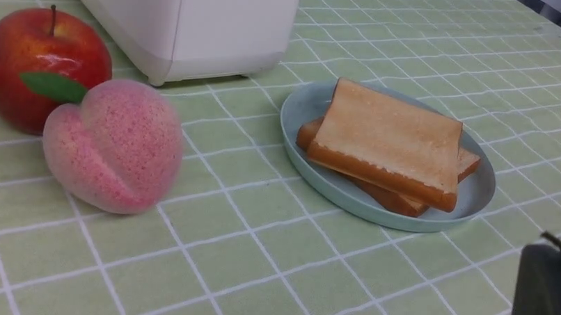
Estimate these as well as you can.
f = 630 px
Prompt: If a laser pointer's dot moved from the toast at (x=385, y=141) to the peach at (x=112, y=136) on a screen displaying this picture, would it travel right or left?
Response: Left

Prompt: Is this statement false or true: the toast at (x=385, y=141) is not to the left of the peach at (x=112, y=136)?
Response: True

